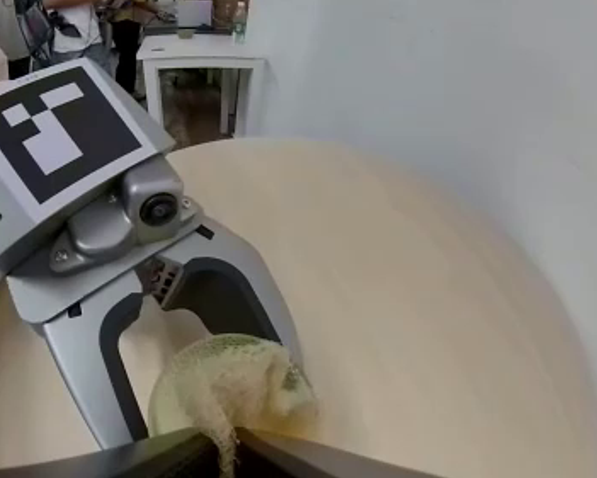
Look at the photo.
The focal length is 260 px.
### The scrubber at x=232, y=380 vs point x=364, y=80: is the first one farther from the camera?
nope

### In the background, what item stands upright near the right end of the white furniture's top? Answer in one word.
Bottle

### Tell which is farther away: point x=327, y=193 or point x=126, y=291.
point x=327, y=193

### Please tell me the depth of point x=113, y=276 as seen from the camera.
approximately 8.2 centimeters

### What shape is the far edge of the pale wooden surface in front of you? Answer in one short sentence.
The far edge is curved.

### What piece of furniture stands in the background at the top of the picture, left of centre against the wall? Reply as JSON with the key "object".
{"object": "white table"}

